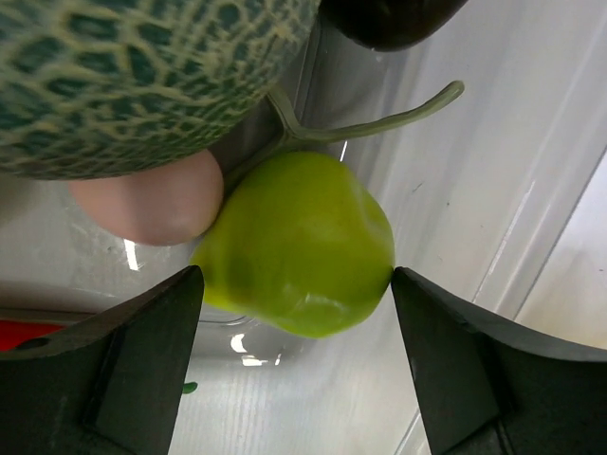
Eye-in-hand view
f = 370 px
Q: Rotate this image 180 degrees: would the green pear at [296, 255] then appear higher than the melon?
A: yes
Q: If the image were displayed upside down on a monitor, which of the melon or the green pear would a viewer see further up the screen?
A: the green pear
Q: Lowering the maximum range of a depth filter until one of the melon or the green pear is dropped, which goes first?
A: the green pear
Q: Which of the green pear or the melon would a ball rolled straight from the camera at constant speed take longer to hit, if aimed at each in turn?
A: the green pear
Q: If a robot mixed up left and right and fetched what it thought was the left one of the green pear and the melon in this image, which would it bring, the melon or the green pear?
A: the green pear
Q: Looking at this photo's reflection in a mirror, which side of the picture is the melon on, left or right?
A: right
